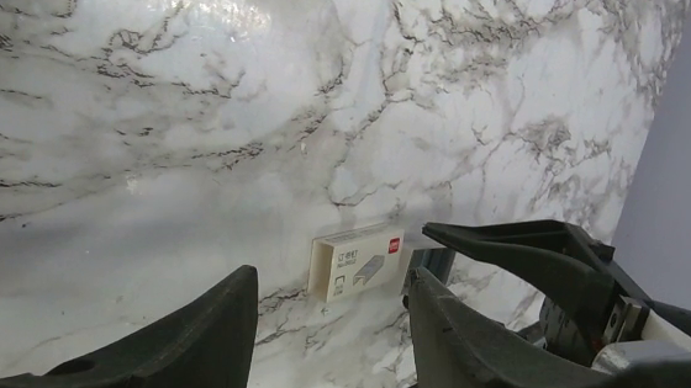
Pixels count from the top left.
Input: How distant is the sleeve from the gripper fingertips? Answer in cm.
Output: The fingertips are 9.4 cm from the sleeve.
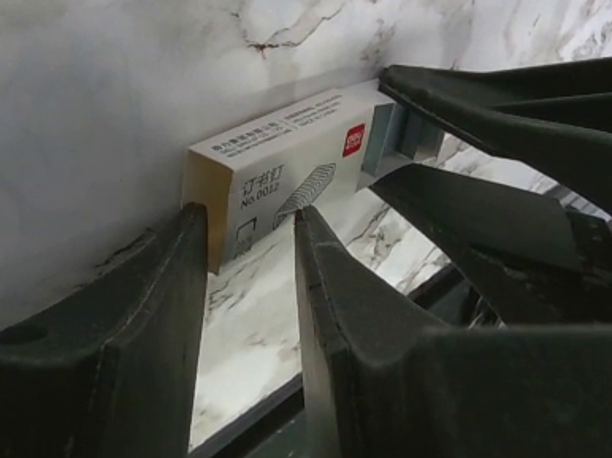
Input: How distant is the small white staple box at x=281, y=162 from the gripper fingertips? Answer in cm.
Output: The fingertips are 1.6 cm from the small white staple box.
